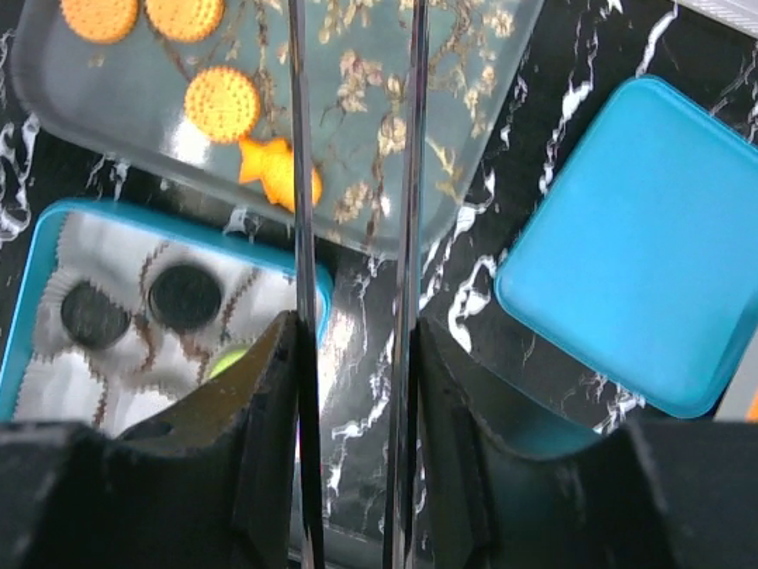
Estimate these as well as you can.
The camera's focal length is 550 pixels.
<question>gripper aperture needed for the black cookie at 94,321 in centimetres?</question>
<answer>4.5 cm.</answer>
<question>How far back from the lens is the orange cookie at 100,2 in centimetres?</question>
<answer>34.8 cm.</answer>
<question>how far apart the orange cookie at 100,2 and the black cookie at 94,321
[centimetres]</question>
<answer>20.9 cm.</answer>
